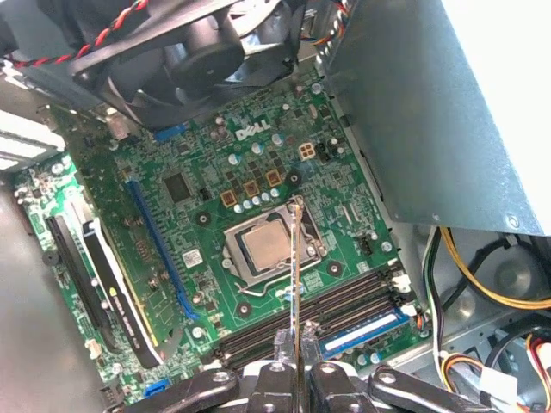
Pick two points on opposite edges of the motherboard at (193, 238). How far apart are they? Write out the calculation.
Real size ≈ 24.8 cm
Opposite edges: (47, 263), (377, 208)
Size in pixels = sqrt((377 - 47)^2 + (263 - 208)^2) = 335 px
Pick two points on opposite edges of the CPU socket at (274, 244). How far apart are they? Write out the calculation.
Real size ≈ 7.2 cm
Opposite edges: (229, 267), (315, 225)
Size in pixels = sqrt((315 - 229)^2 + (267 - 225)^2) = 96 px
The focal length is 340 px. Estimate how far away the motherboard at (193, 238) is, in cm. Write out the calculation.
Depth = focal length * real size / size in pixels = 340 * 24.8 / 335 = 25.2 cm
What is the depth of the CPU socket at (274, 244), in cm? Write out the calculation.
Depth = focal length * real size / size in pixels = 340 * 7.2 / 96 = 25.5 cm
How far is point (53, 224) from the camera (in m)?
0.245
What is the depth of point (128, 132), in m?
0.233
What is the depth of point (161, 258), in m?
0.244
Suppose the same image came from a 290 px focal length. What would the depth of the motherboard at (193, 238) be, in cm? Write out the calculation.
Depth = focal length * real size / size in pixels = 290 * 24.8 / 335 = 21.5 cm
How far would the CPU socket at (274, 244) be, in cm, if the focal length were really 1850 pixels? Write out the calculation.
Depth = focal length * real size / size in pixels = 1850 * 7.2 / 96 = 138.8 cm
